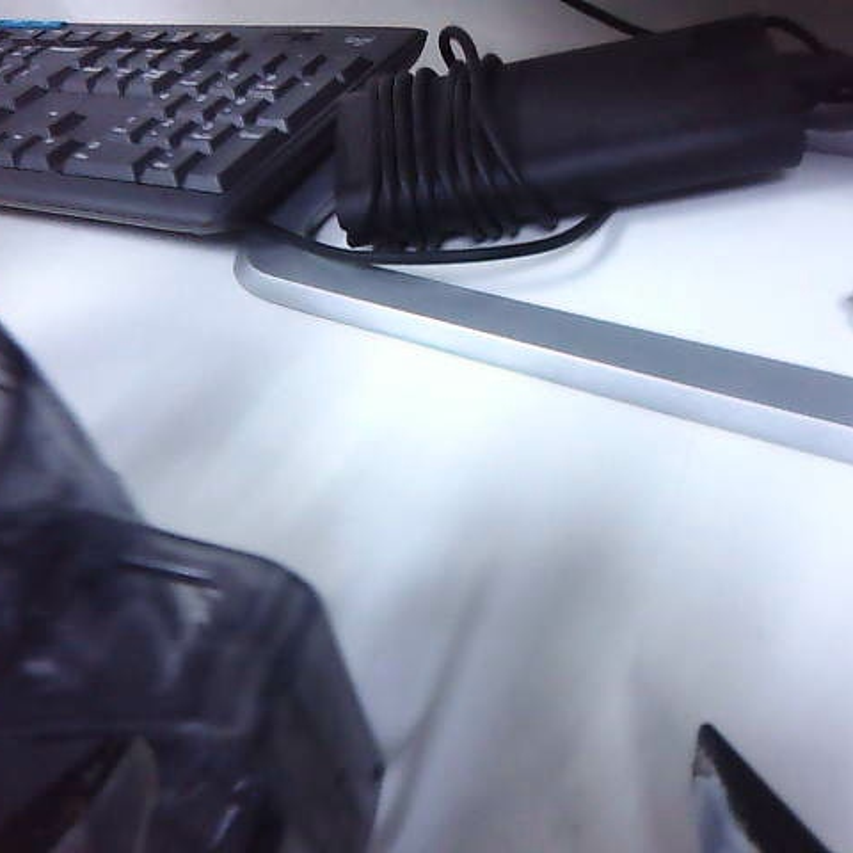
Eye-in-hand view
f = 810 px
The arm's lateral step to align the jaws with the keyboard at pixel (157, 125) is 4.8 inches left.
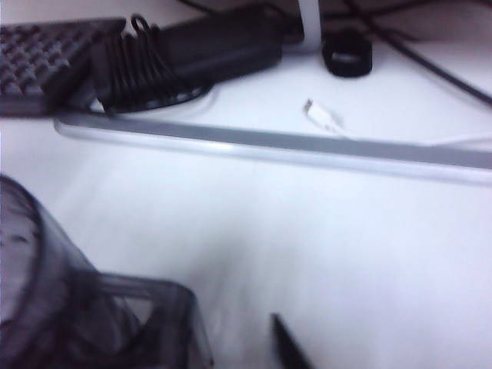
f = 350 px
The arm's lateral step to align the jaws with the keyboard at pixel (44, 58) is 6.6 inches left.
